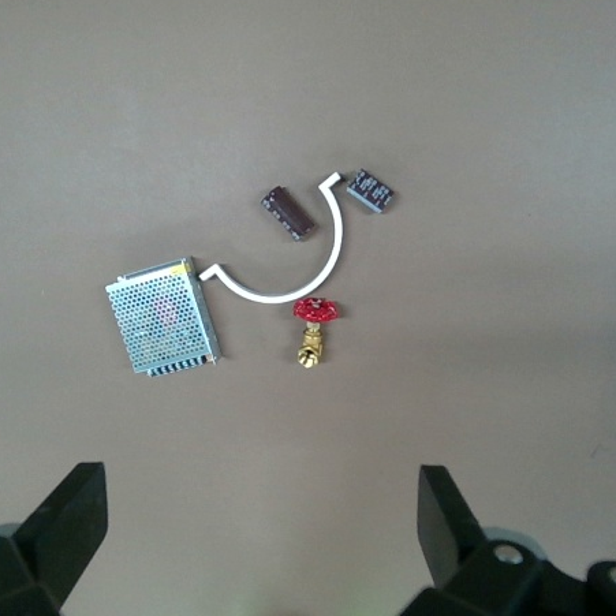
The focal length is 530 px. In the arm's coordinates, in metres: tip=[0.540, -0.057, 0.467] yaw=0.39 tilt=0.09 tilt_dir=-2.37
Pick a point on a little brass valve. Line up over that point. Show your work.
Little brass valve: pixel (313, 309)
Where the gripper would land: (319, 300)
Offset right in the image ~ -0.007 m
Offset up in the image ~ -0.009 m
Image right, in the arm's axes = (cos(yaw), sin(yaw)) = (cos(0.39), sin(0.39)) = (0.925, 0.380)
Image up, in the arm's axes = (-sin(yaw), cos(yaw)) = (-0.380, 0.925)
Move = offset right * image right + offset up * image up = -0.007 * (0.925, 0.380) + (-0.009) * (-0.380, 0.925) = (-0.003, -0.011) m
New position = tip + move = (0.540, -0.057) + (-0.003, -0.011) = (0.537, -0.068) m
Distance to move = sqrt((-0.003)**2 + (-0.011)**2) = 0.011 m
Already lined up (within 0.02 m)? 0.011 < 0.02, so yes
